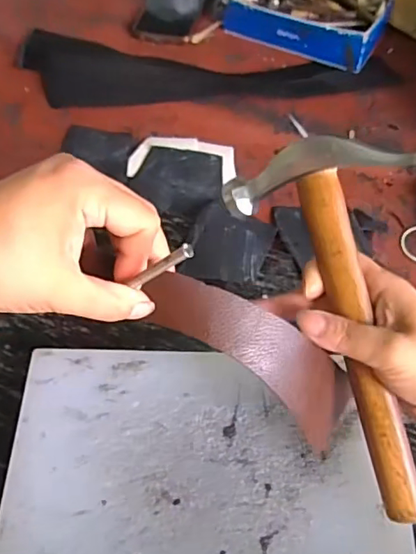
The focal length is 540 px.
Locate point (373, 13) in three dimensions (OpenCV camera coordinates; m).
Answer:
(0.195, -0.310, 0.646)

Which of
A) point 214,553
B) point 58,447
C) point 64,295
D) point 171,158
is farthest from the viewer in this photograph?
point 171,158

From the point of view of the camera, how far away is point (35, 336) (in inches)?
19.10

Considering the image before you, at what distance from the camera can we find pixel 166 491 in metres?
0.383

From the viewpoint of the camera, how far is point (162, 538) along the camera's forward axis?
1.203ft

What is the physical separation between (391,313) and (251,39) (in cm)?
48.8

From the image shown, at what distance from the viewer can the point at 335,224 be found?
1.032 feet

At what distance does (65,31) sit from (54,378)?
0.480 metres

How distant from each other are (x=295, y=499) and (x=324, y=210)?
20.9 cm

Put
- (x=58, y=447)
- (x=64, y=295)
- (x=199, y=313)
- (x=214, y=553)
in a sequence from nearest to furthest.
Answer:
(x=64, y=295) < (x=199, y=313) < (x=214, y=553) < (x=58, y=447)

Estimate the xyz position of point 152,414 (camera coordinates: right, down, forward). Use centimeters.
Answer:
(-4.3, 10.8, 41.3)

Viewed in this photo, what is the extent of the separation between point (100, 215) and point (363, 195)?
385mm

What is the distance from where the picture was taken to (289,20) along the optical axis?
65.1 cm

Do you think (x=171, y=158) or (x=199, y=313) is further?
(x=171, y=158)

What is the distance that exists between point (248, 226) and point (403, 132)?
21.8cm

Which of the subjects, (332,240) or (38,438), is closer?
(332,240)

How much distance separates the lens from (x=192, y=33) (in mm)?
703

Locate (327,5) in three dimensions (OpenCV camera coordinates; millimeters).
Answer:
(147, -330, 672)

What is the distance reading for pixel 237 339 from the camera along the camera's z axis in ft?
0.978

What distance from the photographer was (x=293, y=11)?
67.1 cm

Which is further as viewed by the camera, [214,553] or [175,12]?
[175,12]

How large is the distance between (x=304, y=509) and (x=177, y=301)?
0.626 feet

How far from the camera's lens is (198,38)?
69.6 centimetres
